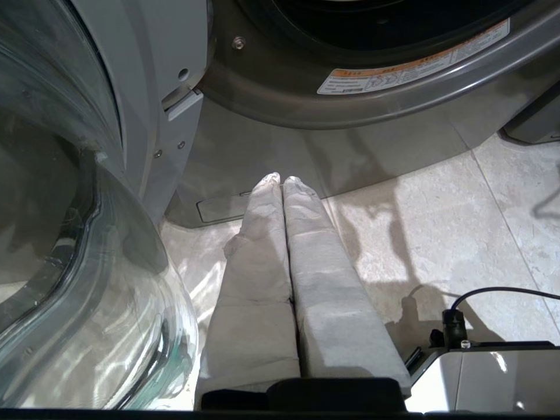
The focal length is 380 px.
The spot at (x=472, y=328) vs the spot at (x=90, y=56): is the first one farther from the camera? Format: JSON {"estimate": true}
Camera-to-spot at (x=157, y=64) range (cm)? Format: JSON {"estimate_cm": 19.8}
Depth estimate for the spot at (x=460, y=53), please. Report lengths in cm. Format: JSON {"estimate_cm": 48.8}
